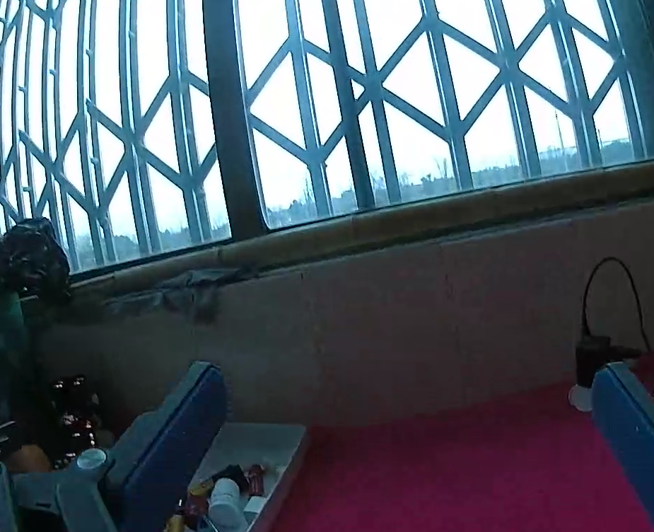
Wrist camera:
Give me the depth of point column 275, row 171. (Unit: m) Roughly is fine.
0.80
Please verify whether the lens is less than 0.4 m from point column 158, row 119.
Nope
Is the distance from the camera to point column 336, row 100 greater than the distance to point column 435, row 221?
Yep
Point column 435, row 221 to point column 438, row 315, how far in m? Roughly is fine.
0.14
Give me the depth of point column 100, row 117. (Unit: m) Roughly is fine.
0.85
Quick one: point column 438, row 315 or point column 186, row 112, which is farther out from the camera?
point column 186, row 112
